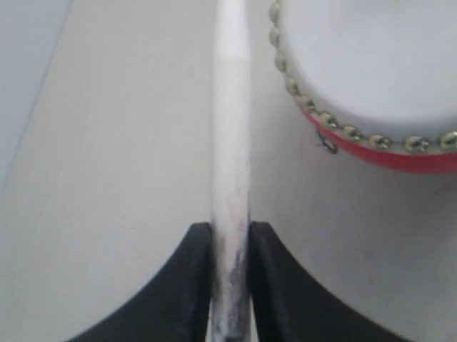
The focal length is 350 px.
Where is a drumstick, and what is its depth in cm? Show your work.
Pixel: (230, 320)
Edges: (213, 170), (250, 171)
Size in pixels = √((250 − 213)² + (171 − 170)²) = 37 px
Physical size ≈ 1.2 cm
Depth = focal length × physical size / size in pixels = 350 × 1.2 / 37 = 11.4 cm
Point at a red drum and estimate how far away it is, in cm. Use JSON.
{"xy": [368, 67], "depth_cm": 13.5}
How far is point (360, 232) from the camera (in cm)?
24.2
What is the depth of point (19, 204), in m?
0.51
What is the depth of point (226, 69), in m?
0.11
